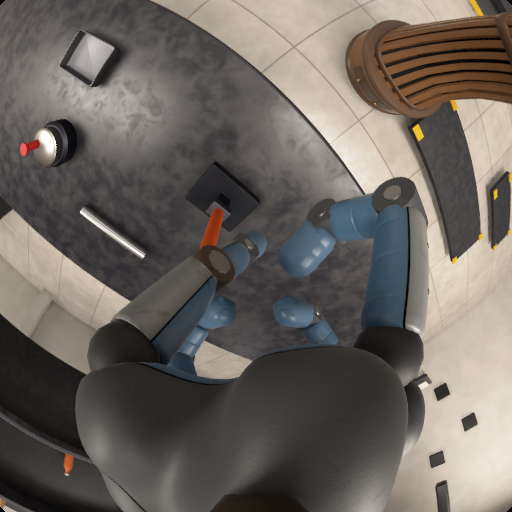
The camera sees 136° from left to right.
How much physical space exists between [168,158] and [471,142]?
224.1 centimetres

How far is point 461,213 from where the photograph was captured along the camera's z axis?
1267 mm

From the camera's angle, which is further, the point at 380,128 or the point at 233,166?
the point at 380,128

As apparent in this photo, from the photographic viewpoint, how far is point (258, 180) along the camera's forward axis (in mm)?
440

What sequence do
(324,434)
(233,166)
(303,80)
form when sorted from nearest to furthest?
(324,434) < (233,166) < (303,80)

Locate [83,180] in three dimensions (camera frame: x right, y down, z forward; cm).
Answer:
(-44.2, -19.4, 40.6)

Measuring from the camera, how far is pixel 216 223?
1.114ft

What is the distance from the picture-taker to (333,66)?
33.67 inches

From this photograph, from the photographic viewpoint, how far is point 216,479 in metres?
0.02

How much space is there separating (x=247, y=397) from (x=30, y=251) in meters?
3.19

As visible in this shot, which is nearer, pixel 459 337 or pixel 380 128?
pixel 380 128

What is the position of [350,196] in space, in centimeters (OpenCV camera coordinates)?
(22.1, -13.9, 46.0)

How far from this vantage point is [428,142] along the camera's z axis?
37.94 inches

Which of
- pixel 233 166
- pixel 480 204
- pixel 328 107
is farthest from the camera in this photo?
pixel 480 204

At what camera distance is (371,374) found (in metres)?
0.03

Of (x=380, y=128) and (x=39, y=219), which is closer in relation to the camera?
(x=39, y=219)

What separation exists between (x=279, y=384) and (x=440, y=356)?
4601mm

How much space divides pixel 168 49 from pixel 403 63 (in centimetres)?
101.5

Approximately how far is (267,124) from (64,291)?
3.11 metres

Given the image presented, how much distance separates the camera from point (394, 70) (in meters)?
0.60

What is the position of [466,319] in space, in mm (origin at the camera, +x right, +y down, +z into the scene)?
(3912, 1180, 2518)

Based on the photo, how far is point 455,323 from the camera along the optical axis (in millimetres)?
2678

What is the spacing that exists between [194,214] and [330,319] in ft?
1.98
